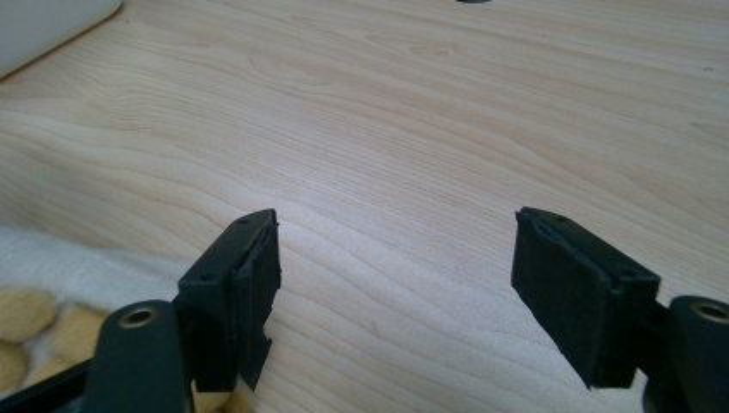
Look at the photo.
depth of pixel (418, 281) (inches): 6.9
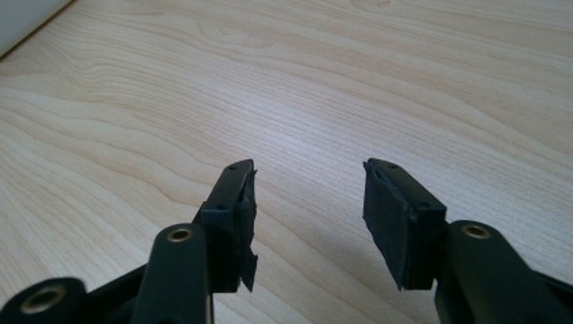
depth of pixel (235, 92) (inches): 7.8
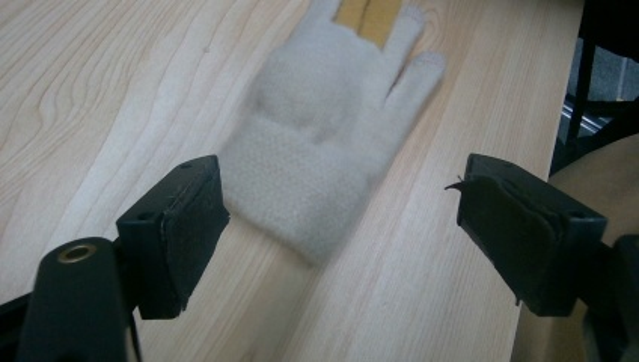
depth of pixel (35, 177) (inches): 6.3
